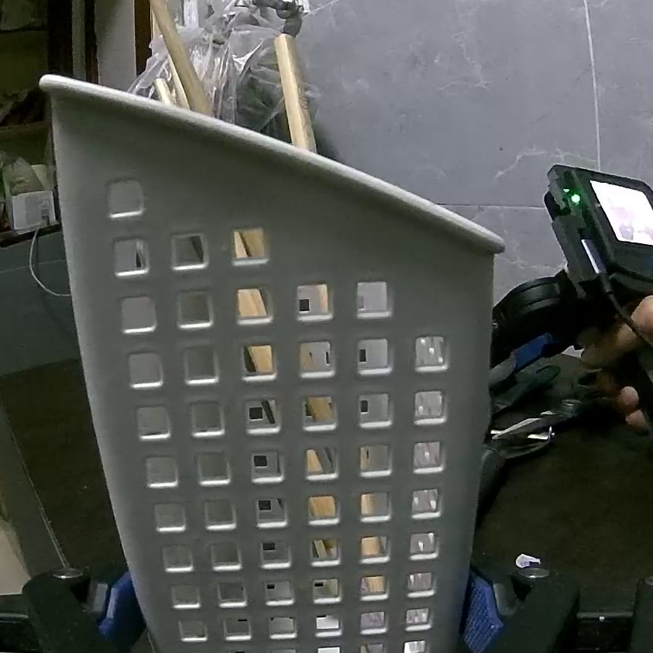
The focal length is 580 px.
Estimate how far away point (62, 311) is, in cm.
112.1
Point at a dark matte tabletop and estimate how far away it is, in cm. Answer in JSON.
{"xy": [645, 532], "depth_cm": 24.3}
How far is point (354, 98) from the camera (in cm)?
68.6
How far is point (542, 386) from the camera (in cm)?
42.9
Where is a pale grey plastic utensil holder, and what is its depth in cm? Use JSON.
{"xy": [289, 416], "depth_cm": 9.2}
